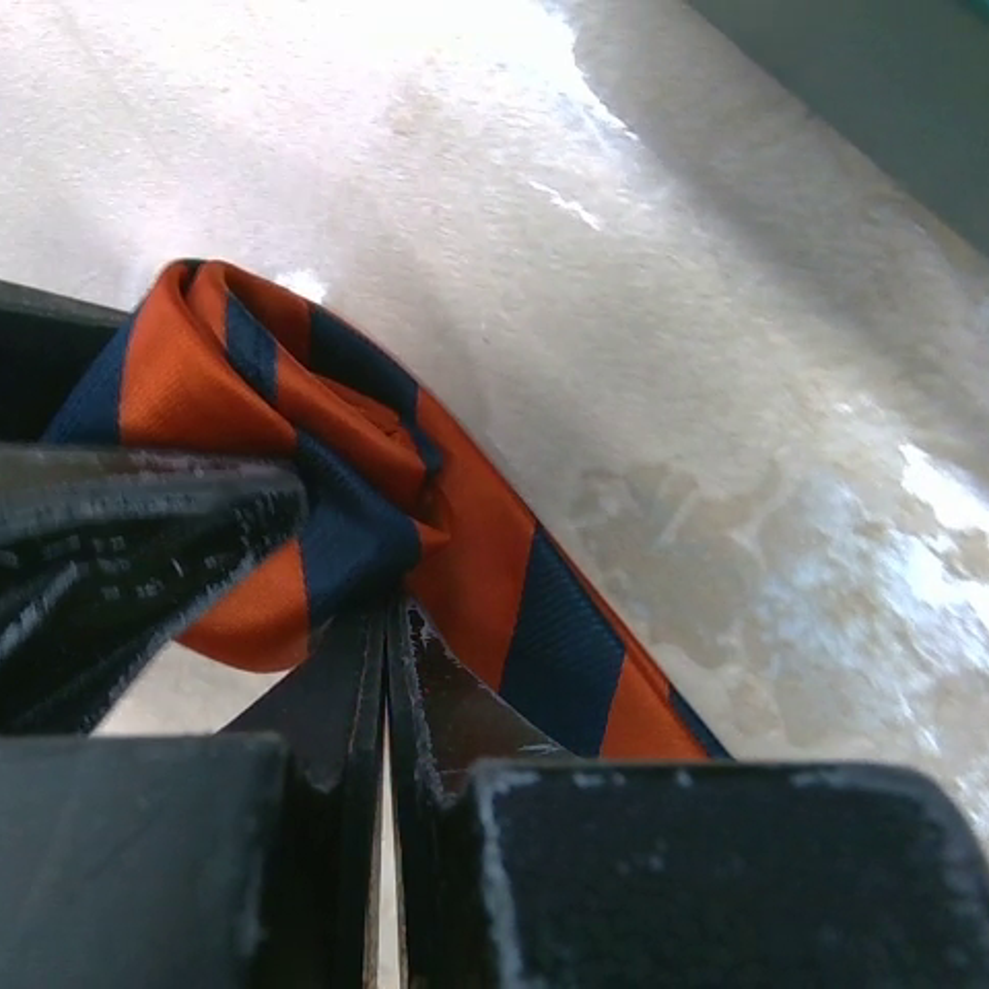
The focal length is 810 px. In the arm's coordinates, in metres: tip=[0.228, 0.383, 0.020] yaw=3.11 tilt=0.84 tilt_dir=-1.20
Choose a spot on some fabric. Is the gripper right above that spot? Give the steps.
Fabric: at (227, 365)
Going straight down, the gripper lands at: (385, 604)
Gap right in the image: about -0.002 m
Gap up in the image: about 0.042 m
Image right, in the arm's axes = (cos(yaw), sin(yaw)) = (cos(3.11), sin(3.11)) = (-1.000, 0.032)
Image up, in the arm's axes = (-sin(yaw), cos(yaw)) = (-0.032, -1.000)
Move = gap right * image right + gap up * image up = -0.002 * (-1.000, 0.032) + 0.042 * (-0.032, -1.000) = (0.001, -0.042) m
New position = tip + move = (0.228, 0.383) + (0.001, -0.042) = (0.229, 0.341) m
Length of the move = sqrt(0.001^2 + (-0.042)^2) = 0.042 m
Lined up (within 0.02 m)? 0.042 >= 0.02, so no
